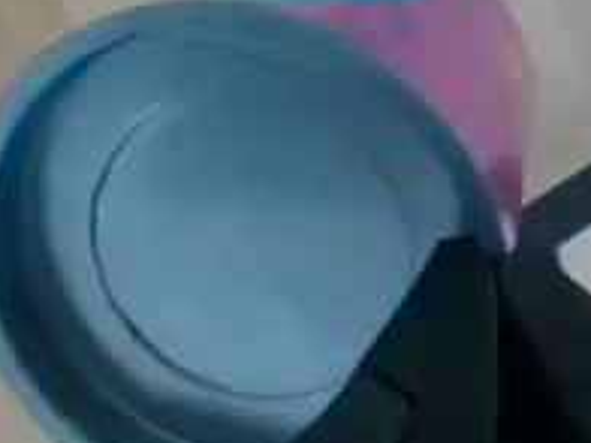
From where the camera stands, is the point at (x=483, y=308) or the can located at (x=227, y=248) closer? point at (x=483, y=308)
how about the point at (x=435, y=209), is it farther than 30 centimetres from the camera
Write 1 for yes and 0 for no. 0
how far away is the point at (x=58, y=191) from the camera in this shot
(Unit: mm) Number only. 125
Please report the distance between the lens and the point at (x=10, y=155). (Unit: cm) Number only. 12.0
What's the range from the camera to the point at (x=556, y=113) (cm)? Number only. 24.7
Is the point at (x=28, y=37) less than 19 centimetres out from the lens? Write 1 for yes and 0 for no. 0
